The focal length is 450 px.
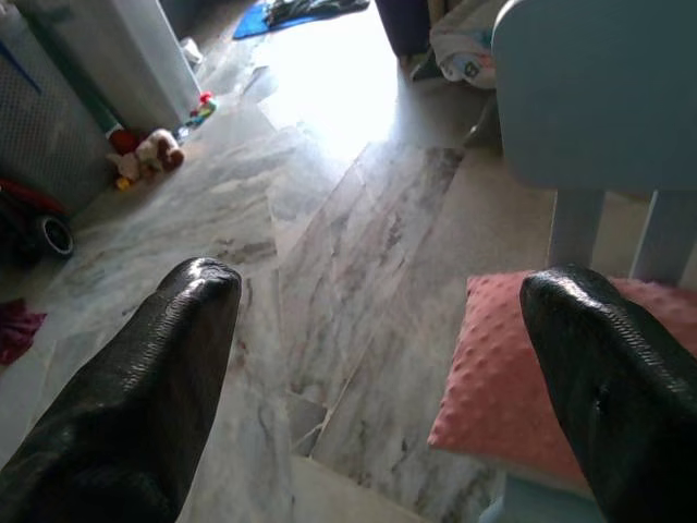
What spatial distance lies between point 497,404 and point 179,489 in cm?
42.2

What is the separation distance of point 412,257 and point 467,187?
0.825ft

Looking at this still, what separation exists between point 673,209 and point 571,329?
1.547 feet

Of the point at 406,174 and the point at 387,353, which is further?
the point at 406,174

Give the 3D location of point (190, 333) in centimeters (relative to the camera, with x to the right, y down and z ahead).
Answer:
(-2.7, 1.1, 7.2)

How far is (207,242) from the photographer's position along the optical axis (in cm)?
123.7

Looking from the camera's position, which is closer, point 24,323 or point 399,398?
point 399,398

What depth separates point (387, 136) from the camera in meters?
1.328

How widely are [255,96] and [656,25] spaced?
4.940 feet

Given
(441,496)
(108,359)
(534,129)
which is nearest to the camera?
(108,359)

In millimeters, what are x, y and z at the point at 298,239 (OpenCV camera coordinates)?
(-143, -70, 1165)

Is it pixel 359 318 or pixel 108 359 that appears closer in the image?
pixel 108 359

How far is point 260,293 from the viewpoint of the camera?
3.560ft

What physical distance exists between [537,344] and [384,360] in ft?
2.743

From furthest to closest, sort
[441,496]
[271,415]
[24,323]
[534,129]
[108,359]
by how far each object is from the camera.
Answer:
[24,323] → [271,415] → [441,496] → [534,129] → [108,359]

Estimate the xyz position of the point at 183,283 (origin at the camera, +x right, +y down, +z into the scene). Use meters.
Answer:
(-0.032, 0.003, 0.083)

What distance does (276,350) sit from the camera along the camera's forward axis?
38.77 inches

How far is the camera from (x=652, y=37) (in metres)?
0.349

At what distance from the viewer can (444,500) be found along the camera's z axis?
29.50 inches

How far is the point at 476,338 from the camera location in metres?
0.488

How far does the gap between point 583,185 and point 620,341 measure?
0.445 metres

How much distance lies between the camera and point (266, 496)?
2.696ft

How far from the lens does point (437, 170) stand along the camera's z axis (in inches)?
46.98
